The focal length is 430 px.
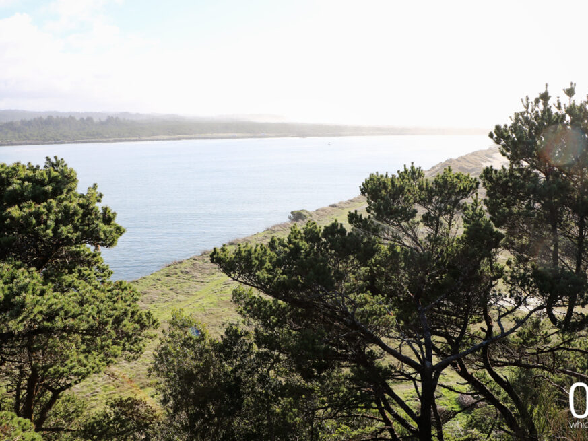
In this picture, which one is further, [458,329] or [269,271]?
[458,329]

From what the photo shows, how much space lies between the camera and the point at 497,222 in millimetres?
15530

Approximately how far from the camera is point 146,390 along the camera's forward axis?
24.9 metres

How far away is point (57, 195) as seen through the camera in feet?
48.7

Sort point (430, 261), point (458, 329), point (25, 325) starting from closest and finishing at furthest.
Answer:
point (25, 325) → point (430, 261) → point (458, 329)

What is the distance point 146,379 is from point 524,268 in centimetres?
2228

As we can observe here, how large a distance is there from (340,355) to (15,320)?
9452 millimetres

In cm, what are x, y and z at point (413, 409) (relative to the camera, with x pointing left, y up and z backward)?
(-685, -1085, -2469)

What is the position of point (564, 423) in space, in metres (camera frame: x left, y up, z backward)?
(-6.42, -4.83, -10.24)

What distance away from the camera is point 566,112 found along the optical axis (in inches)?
609

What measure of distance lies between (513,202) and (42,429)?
18.2 meters

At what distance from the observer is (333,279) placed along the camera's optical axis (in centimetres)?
1386

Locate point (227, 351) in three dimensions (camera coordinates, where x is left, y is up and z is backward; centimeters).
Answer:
(222, -435, -1423)

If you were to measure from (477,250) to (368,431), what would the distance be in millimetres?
8735

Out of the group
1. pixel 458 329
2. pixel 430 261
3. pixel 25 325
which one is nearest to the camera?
pixel 25 325

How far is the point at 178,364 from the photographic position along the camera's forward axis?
44.3 feet

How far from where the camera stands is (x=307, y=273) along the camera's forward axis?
547 inches

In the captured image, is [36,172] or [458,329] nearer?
[36,172]

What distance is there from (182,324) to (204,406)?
2681 millimetres

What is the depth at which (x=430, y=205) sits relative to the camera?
1626cm

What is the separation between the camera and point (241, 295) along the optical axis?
15.3 metres

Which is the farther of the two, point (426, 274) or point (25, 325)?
point (426, 274)

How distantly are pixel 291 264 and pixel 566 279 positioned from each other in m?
8.59
